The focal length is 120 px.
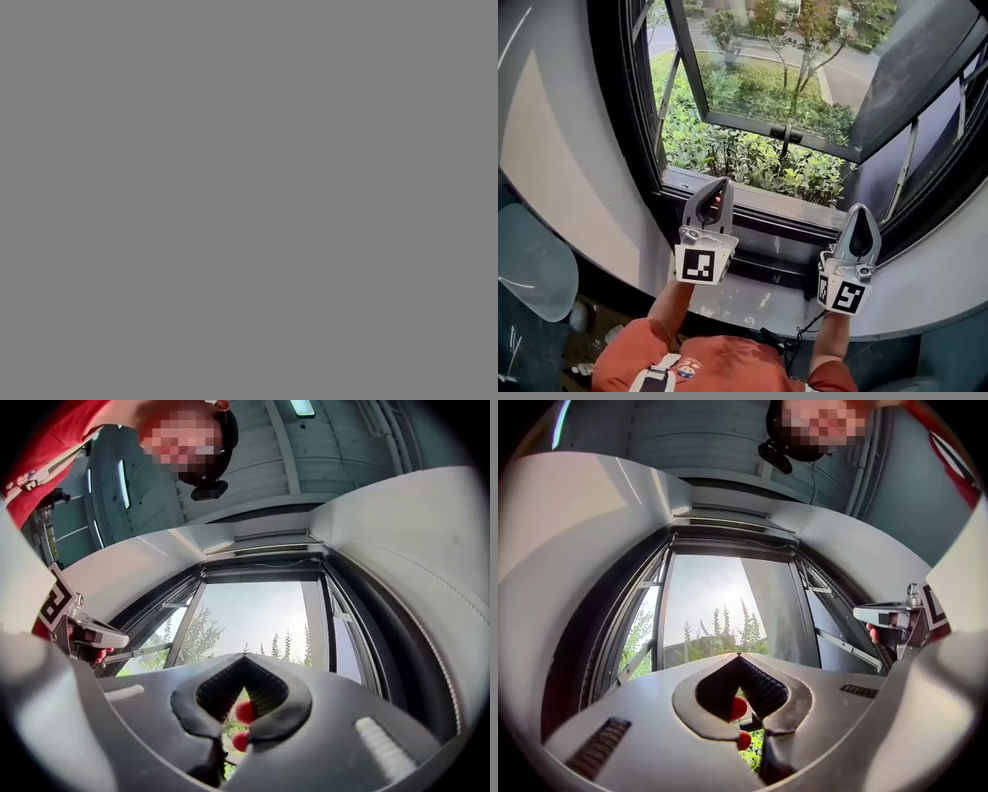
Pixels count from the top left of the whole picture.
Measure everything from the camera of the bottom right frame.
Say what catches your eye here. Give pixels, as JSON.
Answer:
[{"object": "top rail", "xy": [728, 526]}]

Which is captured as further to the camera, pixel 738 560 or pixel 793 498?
pixel 793 498

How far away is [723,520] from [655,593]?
483 millimetres

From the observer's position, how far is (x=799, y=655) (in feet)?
1.53

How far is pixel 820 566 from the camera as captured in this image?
0.46m

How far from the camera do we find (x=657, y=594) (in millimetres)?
380

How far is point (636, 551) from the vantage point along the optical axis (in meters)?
0.24

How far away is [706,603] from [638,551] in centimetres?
29.1

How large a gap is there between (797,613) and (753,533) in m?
0.46

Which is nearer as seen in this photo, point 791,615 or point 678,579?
point 678,579

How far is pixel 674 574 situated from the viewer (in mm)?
462

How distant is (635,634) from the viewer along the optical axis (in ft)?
0.83

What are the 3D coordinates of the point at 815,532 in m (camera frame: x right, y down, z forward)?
(0.405, -0.349, 0.523)

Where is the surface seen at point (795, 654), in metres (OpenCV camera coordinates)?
(0.246, 0.264, 0.465)

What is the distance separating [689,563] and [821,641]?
0.70 m

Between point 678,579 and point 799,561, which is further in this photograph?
point 799,561

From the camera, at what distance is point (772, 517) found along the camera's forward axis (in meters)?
0.96

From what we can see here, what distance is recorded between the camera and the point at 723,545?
1.704ft
